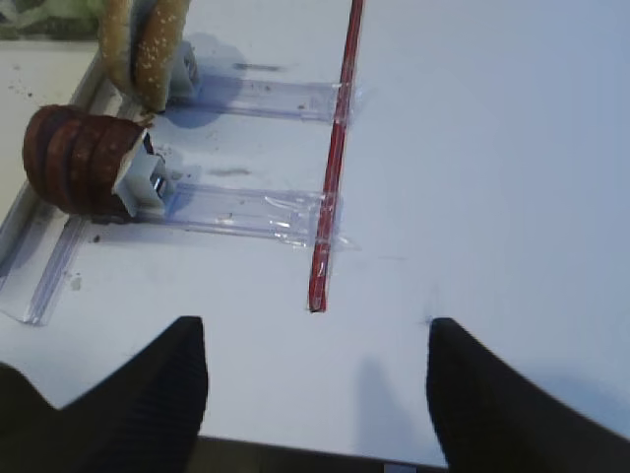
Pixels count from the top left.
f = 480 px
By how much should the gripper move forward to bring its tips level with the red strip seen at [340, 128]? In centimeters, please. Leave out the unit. 26.9
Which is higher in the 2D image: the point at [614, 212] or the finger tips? the point at [614, 212]
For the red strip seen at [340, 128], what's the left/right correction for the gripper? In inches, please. 0.7 right
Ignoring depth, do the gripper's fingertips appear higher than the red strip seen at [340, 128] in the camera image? no
